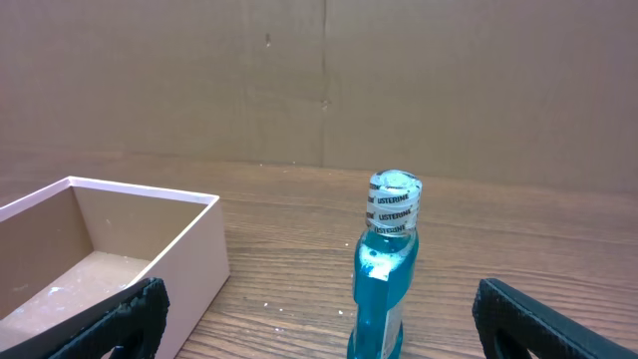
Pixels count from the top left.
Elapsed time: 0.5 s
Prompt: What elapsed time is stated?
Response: The stated elapsed time is 0.5 s.

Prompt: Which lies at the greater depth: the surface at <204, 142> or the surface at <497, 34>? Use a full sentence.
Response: Of the surface at <204, 142> and the surface at <497, 34>, the one with the larger depth is the surface at <204, 142>.

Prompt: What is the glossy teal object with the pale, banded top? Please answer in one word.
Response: Bottle

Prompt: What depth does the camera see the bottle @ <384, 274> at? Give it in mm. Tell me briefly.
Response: The camera sees the bottle @ <384, 274> at a depth of 186mm.

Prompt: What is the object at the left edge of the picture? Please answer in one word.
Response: Box

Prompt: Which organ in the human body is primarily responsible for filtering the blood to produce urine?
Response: The kidney is primarily responsible for filtering the blood to produce urine.

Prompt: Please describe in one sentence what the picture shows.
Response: A teal bottle with a pale, banded top stands on a brown wood-grain surface to the right of an open white box, with dark gripper fingers visible near the lower corners.

